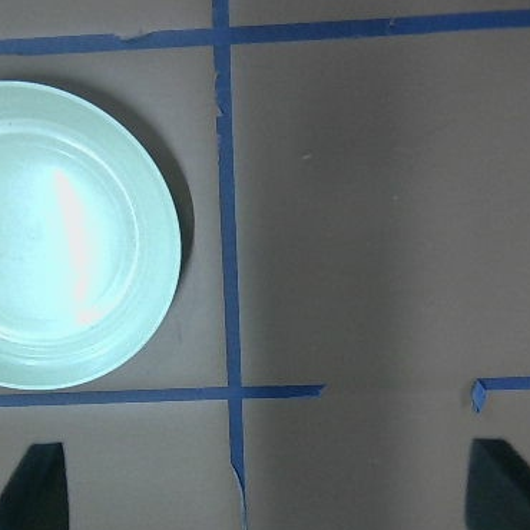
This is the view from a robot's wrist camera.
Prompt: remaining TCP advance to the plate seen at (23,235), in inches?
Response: 11.2 inches

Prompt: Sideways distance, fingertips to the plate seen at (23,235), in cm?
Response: 14.4 centimeters to the left

